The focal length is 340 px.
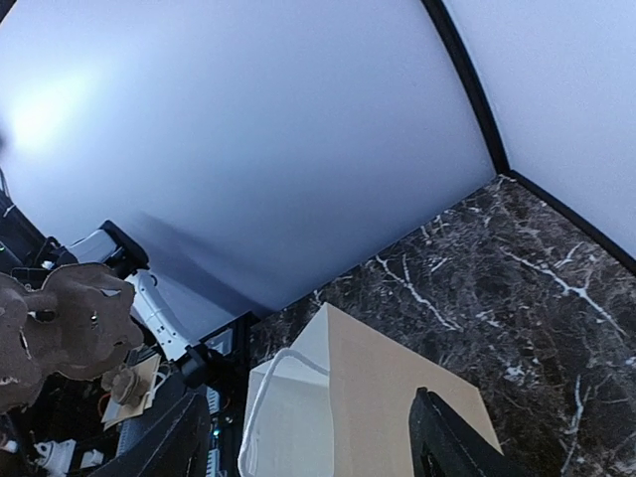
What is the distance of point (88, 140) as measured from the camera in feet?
1.914

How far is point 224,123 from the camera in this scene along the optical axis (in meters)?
0.612

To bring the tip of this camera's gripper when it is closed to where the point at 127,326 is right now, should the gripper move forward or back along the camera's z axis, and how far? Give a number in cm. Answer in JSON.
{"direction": "forward", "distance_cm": 16.8}

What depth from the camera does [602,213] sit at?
0.414 m

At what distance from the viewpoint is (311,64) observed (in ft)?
1.884

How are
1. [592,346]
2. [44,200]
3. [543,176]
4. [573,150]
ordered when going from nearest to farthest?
[592,346] → [573,150] → [543,176] → [44,200]

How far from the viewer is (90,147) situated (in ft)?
1.943

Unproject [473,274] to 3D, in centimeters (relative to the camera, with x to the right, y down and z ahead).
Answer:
(28.9, 6.2, 54.8)

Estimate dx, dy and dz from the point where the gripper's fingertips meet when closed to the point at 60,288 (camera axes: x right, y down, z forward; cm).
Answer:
(-20.6, -1.1, 13.4)

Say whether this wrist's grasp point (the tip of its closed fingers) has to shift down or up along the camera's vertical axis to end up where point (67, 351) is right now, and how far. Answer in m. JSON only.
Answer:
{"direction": "down", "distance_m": 0.038}

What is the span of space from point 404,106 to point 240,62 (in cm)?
33.1

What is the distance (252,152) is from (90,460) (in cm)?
101.0

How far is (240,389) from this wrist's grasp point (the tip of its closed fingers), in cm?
64.0

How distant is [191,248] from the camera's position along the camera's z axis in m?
0.737

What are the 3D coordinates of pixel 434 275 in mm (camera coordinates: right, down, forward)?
(234, 68, 601)

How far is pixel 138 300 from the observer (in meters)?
0.608

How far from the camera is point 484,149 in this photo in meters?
0.695

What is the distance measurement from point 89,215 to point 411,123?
28.89 inches

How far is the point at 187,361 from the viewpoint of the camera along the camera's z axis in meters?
0.597

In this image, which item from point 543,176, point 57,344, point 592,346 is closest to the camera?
point 57,344

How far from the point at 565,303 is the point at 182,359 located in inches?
26.35

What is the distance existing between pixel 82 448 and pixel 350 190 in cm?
114.6

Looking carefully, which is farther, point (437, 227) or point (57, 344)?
point (437, 227)

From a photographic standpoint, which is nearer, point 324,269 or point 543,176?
point 543,176

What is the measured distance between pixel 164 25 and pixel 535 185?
2.614 ft

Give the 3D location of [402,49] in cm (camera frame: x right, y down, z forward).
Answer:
(18.3, -36.9, 57.4)

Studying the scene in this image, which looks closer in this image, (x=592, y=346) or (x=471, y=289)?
(x=592, y=346)
